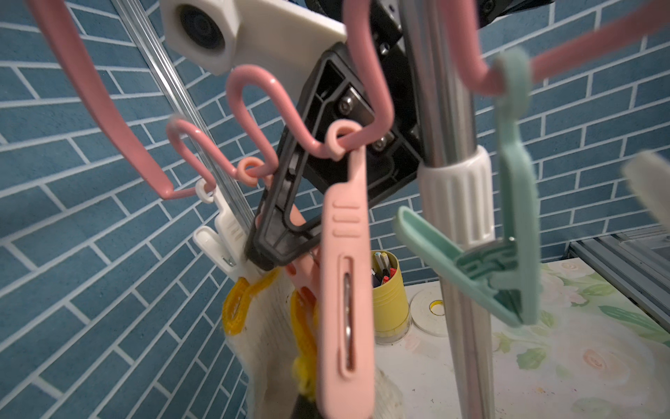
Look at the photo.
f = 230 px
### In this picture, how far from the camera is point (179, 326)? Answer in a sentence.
Point (179, 326) sits 16.1 inches from the camera.

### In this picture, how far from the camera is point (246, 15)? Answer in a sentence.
Point (246, 15) sits 4.2 inches from the camera.

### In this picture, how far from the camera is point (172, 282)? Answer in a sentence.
Point (172, 282) sits 16.3 inches from the camera.

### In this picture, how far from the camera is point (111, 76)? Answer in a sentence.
Point (111, 76) sits 15.6 inches from the camera.

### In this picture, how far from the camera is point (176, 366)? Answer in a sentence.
Point (176, 366) sits 15.2 inches from the camera.

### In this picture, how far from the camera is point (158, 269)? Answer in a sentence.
Point (158, 269) sits 15.6 inches from the camera.

